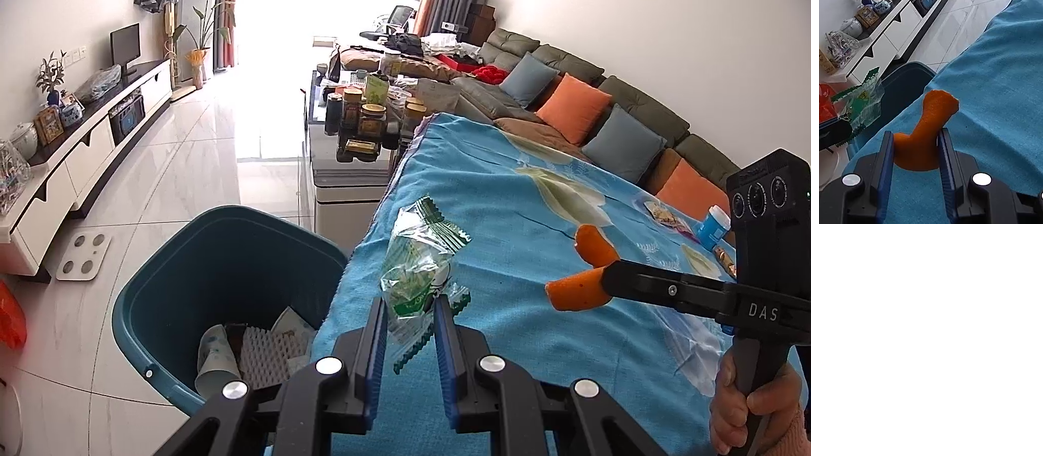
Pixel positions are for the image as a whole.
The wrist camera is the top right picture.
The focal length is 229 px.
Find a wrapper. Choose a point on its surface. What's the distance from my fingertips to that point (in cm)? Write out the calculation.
Where the fingertips would meet: pixel (916, 145), depth ≈ 12.9 cm
Wrapper: pixel (864, 102), depth ≈ 19.8 cm
Ahead = object depth − fingertip depth = 19.8 − 12.9 = 6.9 cm
Right of the fingertips ≈ -4.5 cm
Down from the fingertips ≈ -1.9 cm
Straight-line distance = √(ahead² + right² + down²) = √(6.9² + (-4.5)² + (-1.9)²) = 8.5 cm
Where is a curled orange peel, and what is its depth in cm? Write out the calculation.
Position in the image: (926, 127)
Edges: (909, 170), (936, 90)
Size in the image = √((936 − 909)² + (170 − 90)²) = 84 px
True size ≈ 4.6 cm
Depth = focal length × true size ÷ size in the image = 229 × 4.6 ÷ 84 = 12.5 cm
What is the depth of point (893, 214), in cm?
15.6
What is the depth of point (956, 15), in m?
2.008
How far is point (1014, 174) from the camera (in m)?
0.129
